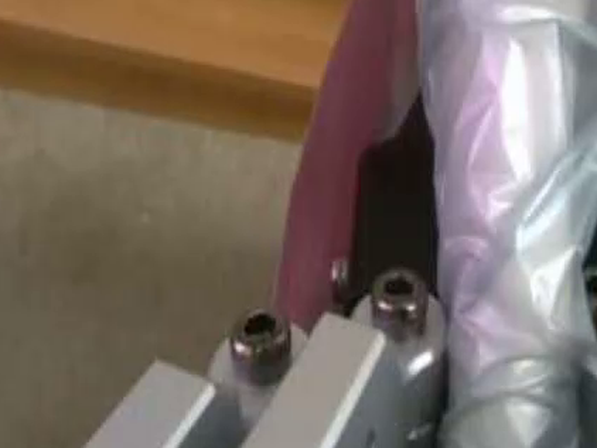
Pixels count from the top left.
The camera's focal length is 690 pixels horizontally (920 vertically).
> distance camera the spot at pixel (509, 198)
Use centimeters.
9.3
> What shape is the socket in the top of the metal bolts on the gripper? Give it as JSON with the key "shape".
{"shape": "hexagonal"}
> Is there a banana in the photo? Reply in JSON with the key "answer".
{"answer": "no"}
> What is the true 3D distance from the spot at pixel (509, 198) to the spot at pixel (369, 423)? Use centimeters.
3.0
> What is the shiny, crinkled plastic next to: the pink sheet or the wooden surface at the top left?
The pink sheet
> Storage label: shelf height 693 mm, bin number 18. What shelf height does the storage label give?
The label gives a shelf height of 693 mm.
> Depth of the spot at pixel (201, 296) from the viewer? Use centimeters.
45.3
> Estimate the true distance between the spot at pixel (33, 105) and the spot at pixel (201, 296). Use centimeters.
14.5
